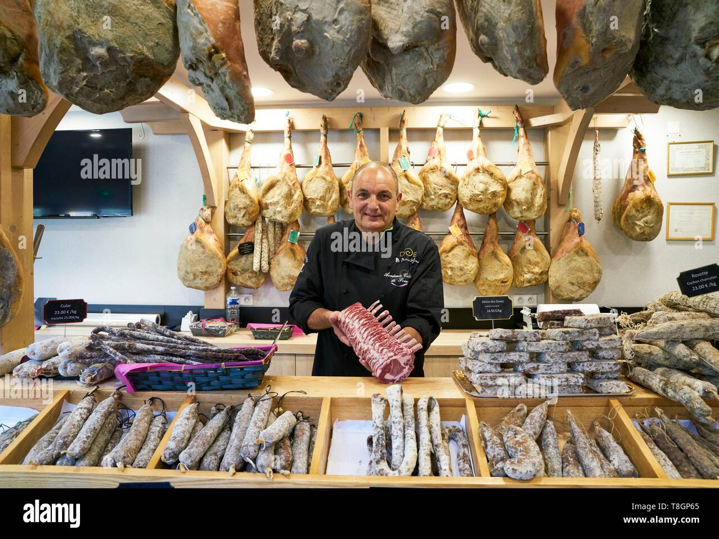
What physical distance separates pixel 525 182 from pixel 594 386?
3.12 m

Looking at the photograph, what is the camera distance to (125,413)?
7.19ft

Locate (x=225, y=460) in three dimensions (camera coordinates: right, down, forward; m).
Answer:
(-0.51, 0.73, 1.75)

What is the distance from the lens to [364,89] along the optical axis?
5.13 meters

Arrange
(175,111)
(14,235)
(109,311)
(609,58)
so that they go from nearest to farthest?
(609,58) → (14,235) → (175,111) → (109,311)

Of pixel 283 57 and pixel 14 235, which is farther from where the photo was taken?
pixel 14 235

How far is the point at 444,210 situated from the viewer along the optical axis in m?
5.13

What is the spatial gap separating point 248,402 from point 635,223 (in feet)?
15.0

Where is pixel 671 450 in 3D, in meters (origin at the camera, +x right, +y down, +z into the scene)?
(1.28, 0.74, 1.87)

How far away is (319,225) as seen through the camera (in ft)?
18.1

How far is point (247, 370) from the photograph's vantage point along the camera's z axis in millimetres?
2172

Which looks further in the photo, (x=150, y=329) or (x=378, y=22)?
(x=150, y=329)

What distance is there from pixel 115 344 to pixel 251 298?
331 cm

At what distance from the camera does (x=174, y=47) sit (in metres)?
1.08

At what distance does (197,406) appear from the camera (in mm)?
2130

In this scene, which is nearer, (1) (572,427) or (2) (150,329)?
(1) (572,427)

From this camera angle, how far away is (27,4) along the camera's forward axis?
121 centimetres

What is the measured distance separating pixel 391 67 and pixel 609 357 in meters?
1.77

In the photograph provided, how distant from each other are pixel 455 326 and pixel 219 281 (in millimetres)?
2794

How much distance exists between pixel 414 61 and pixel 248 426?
1557 mm

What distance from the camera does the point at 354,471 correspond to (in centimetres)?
185

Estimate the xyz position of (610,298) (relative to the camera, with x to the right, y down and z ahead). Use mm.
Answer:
(2919, 341, 5325)

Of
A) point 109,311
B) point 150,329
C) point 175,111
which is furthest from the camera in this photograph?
point 109,311
